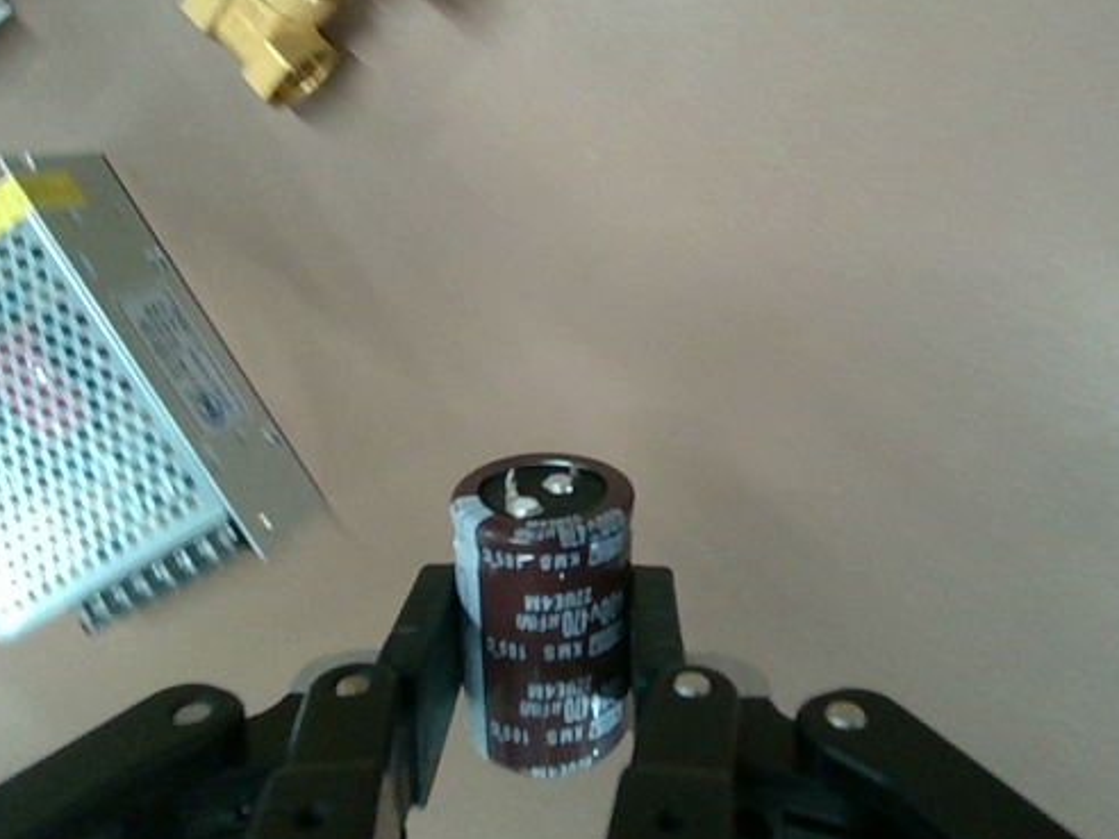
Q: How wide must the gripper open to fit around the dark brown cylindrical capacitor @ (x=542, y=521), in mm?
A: The breadth of the dark brown cylindrical capacitor @ (x=542, y=521) is about 26 millimeters.
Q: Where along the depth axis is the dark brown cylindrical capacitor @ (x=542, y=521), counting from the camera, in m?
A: The dark brown cylindrical capacitor @ (x=542, y=521) has a depth from the camera of 0.137 meters.
